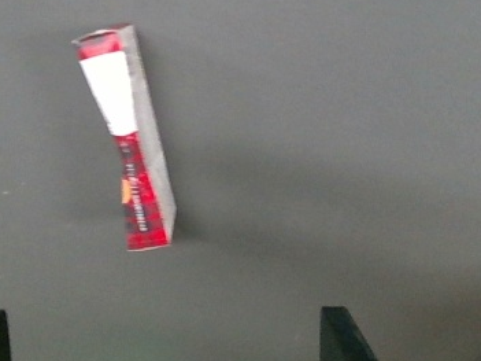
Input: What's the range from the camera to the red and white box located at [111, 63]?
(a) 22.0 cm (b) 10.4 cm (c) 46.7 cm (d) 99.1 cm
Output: c
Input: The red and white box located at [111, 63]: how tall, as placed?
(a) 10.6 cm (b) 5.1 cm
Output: a
